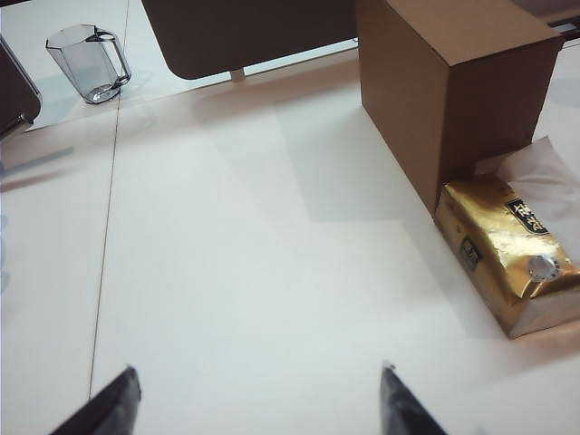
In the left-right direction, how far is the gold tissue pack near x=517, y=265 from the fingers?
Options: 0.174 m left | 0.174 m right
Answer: 0.174 m right
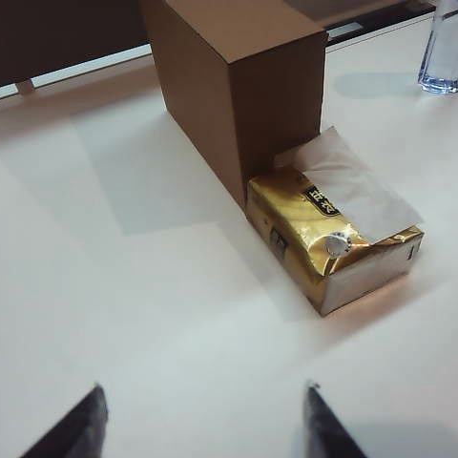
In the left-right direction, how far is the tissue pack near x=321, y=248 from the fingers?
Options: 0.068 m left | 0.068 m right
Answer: 0.068 m right
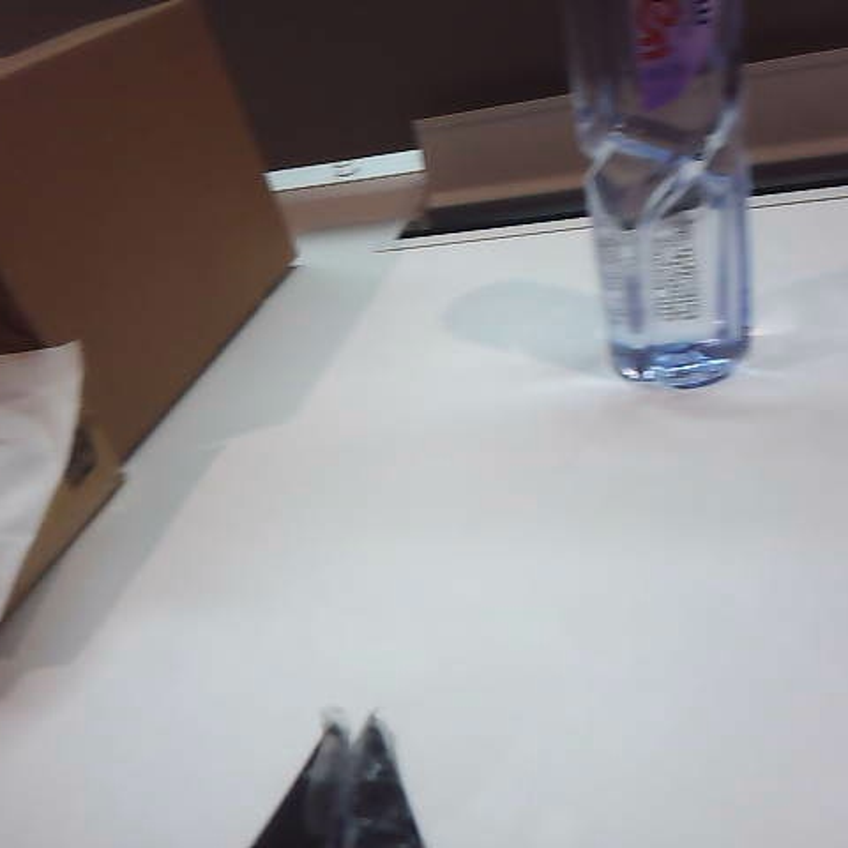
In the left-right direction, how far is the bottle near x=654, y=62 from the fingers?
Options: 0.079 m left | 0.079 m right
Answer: 0.079 m right
